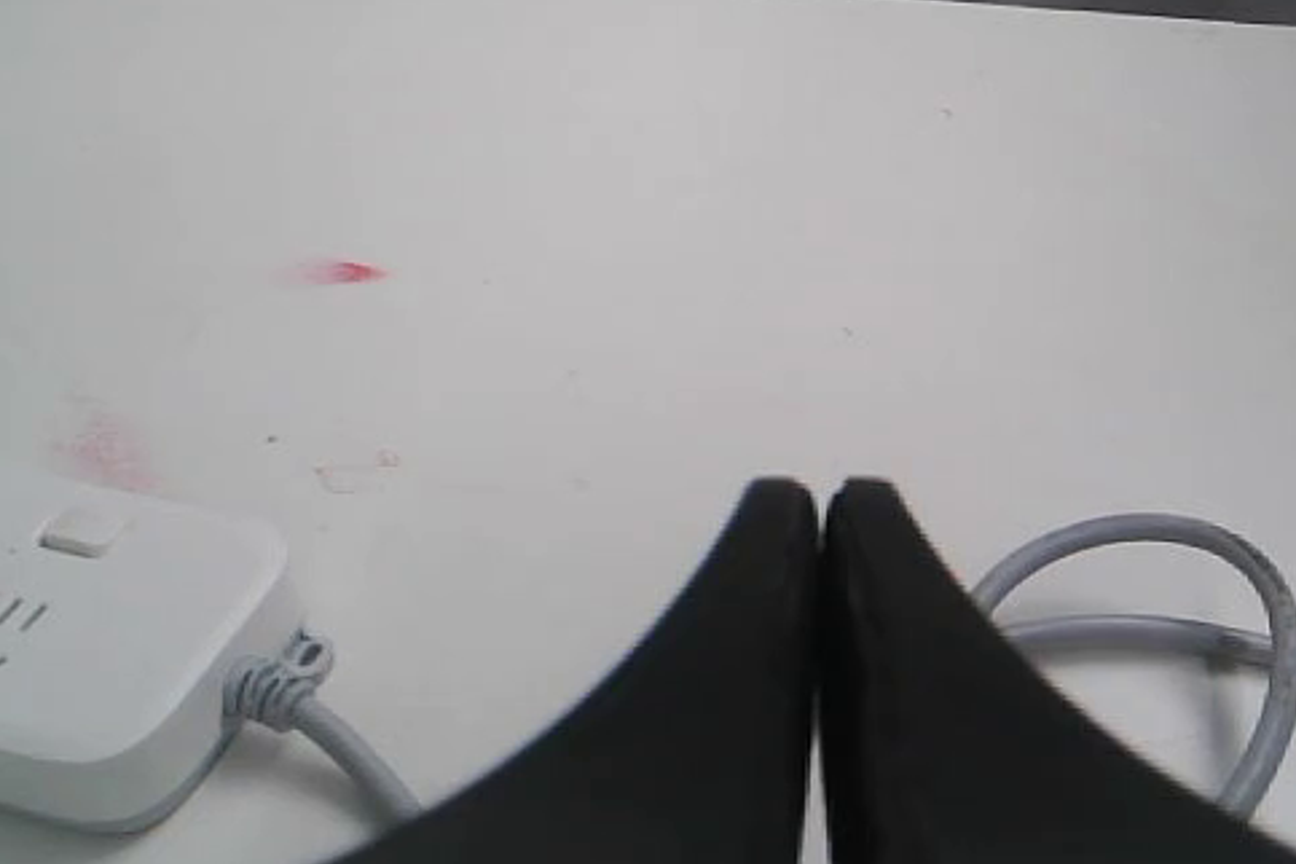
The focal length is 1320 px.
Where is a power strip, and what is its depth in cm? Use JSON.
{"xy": [103, 607], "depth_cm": 29.4}
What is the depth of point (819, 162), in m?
0.55
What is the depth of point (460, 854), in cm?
5.9
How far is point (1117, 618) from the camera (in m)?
0.35
